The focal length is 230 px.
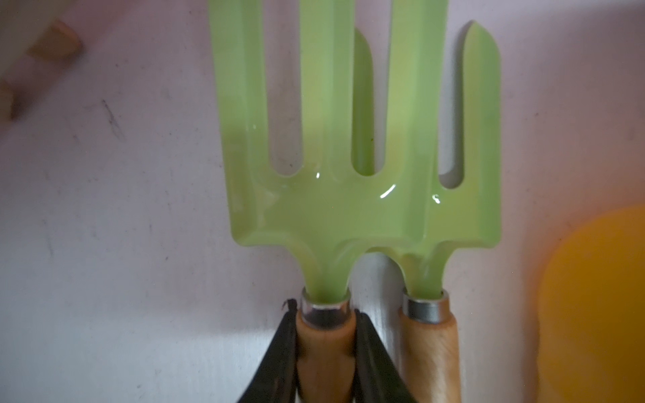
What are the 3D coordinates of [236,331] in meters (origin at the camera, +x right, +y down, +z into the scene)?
(-0.040, 0.057, 0.103)

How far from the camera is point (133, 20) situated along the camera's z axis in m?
0.090

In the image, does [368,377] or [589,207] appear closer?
[368,377]

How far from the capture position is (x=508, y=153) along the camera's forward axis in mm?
97

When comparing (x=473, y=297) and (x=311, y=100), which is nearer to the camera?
(x=311, y=100)

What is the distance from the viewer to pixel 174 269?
9.9 centimetres

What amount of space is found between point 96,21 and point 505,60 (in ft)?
0.551

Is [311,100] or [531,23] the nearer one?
[311,100]

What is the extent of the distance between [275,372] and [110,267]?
0.089 meters

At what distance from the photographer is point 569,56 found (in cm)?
9.5

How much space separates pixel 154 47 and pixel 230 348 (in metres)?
0.125

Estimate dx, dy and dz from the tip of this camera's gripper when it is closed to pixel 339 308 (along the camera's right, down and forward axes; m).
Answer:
(0.005, -0.017, -0.023)

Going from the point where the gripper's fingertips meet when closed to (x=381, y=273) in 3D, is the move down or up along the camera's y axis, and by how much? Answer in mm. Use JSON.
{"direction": "up", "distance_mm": 18}

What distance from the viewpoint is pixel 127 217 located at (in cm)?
9.7

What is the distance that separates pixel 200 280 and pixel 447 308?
104 mm

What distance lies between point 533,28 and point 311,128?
0.104m

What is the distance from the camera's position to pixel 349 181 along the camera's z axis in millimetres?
75

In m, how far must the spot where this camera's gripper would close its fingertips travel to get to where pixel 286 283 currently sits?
0.023

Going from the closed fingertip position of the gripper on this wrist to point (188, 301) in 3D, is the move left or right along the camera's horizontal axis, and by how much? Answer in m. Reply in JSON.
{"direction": "left", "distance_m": 0.061}

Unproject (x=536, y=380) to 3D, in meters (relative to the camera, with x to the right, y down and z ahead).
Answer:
(0.102, 0.081, 0.107)

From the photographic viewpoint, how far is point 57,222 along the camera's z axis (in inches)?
3.78

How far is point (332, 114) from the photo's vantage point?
0.241 ft

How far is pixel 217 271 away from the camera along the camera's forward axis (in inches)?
3.94

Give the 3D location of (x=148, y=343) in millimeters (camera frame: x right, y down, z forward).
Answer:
(-79, 62, 102)
